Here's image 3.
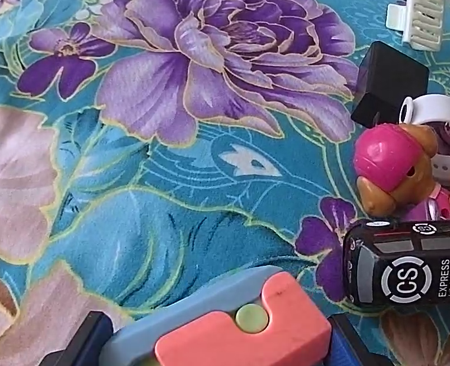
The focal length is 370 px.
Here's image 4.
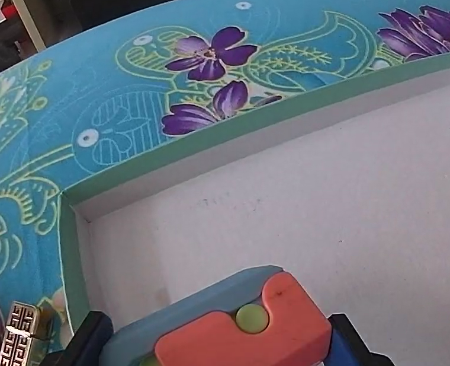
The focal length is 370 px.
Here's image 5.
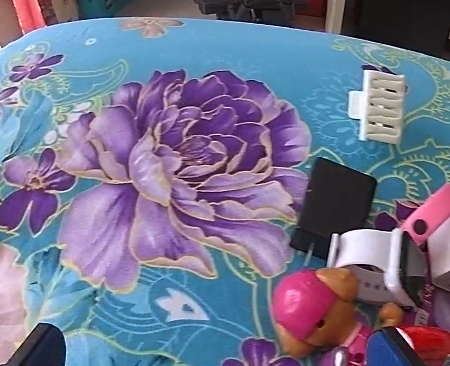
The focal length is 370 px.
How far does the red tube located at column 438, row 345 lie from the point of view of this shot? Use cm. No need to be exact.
Approx. 13 cm.
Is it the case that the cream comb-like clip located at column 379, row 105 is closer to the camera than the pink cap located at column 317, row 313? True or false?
False.
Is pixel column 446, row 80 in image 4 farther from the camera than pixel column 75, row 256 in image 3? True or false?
True.
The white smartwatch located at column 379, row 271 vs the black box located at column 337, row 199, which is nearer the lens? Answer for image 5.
The white smartwatch.
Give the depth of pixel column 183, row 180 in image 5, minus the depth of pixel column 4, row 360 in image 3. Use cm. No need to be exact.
13 cm.
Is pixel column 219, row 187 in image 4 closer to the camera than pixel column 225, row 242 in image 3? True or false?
False.
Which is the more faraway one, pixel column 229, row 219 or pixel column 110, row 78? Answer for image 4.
Pixel column 110, row 78.
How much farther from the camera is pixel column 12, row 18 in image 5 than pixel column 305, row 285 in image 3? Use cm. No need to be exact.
101 cm.
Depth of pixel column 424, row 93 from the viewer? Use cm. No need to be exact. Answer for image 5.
Approx. 30 cm.
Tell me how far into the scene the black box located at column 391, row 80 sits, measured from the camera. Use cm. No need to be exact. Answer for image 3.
Approx. 19 cm.
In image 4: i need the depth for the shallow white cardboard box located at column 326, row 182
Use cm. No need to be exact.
Approx. 19 cm.
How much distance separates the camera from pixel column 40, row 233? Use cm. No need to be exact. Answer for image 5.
Approx. 22 cm.
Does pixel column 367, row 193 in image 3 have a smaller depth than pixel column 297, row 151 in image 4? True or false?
True.
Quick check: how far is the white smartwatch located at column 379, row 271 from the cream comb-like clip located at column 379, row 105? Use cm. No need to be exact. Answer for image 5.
Approx. 13 cm.
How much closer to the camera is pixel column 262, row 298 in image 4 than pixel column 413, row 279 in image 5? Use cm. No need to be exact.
5 cm.
